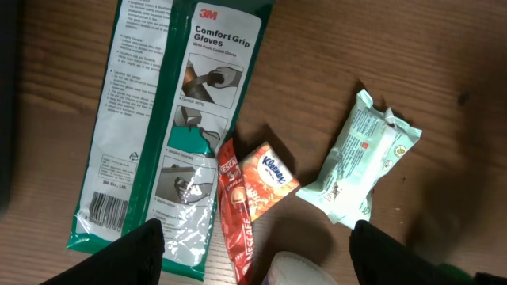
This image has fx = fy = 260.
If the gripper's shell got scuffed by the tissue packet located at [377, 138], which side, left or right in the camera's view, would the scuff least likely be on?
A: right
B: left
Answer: B
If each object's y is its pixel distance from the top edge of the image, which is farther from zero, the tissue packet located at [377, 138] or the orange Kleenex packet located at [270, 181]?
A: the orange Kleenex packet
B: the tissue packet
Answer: A
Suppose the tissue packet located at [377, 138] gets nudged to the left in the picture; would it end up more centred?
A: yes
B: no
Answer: A
